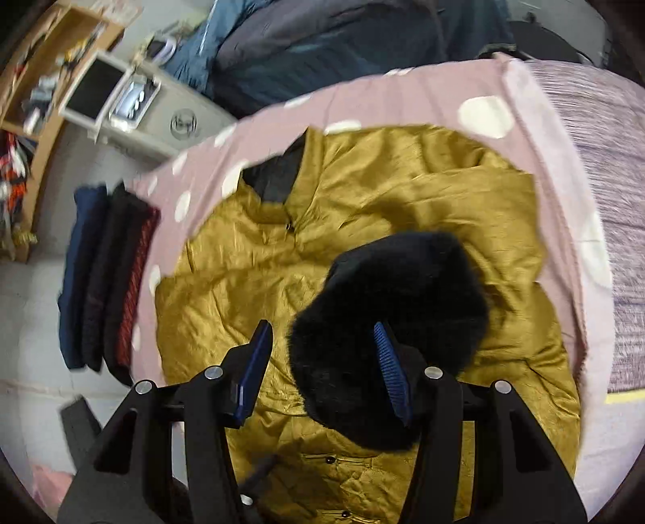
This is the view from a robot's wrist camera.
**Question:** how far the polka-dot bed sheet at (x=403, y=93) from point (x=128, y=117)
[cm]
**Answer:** 125.8 centimeters

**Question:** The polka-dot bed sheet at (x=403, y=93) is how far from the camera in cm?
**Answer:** 26.1 centimeters

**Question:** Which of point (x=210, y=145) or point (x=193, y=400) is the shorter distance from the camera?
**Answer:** point (x=193, y=400)

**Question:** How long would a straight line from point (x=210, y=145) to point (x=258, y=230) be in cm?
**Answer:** 41.3 centimeters

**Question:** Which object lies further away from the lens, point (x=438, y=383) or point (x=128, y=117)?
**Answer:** point (x=128, y=117)

